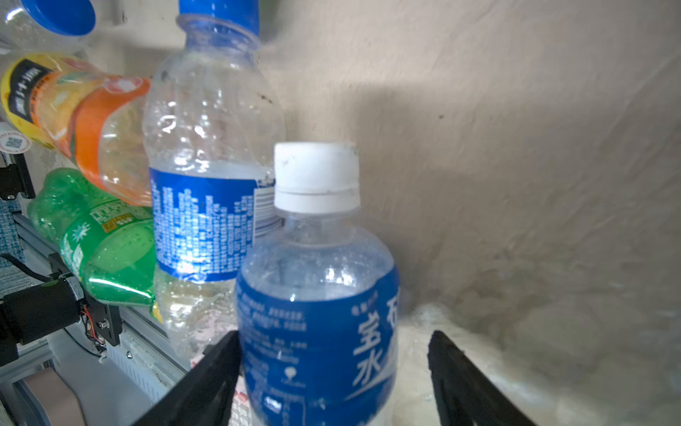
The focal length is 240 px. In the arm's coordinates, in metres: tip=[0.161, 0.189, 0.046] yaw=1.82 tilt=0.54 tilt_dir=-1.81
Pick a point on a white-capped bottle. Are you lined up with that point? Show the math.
White-capped bottle: at (316, 302)
Where the gripper would land: (337, 348)
Offset right in the image ~ 0.004 m
Offset up in the image ~ 0.031 m
Image right, in the arm's axes = (cos(yaw), sin(yaw)) = (cos(1.82), sin(1.82)) = (-0.247, 0.969)
Image up, in the arm's axes = (-sin(yaw), cos(yaw)) = (-0.969, -0.247)
Move = offset right * image right + offset up * image up = 0.004 * (-0.247, 0.969) + 0.031 * (-0.969, -0.247) = (-0.031, -0.004) m
Goal = tip + move = (0.161, 0.189) + (-0.031, -0.004) = (0.130, 0.185) m
Length of the move = sqrt((-0.031)**2 + (-0.004)**2) = 0.031 m
Lined up (within 0.02 m)? 0.031 >= 0.02, so no
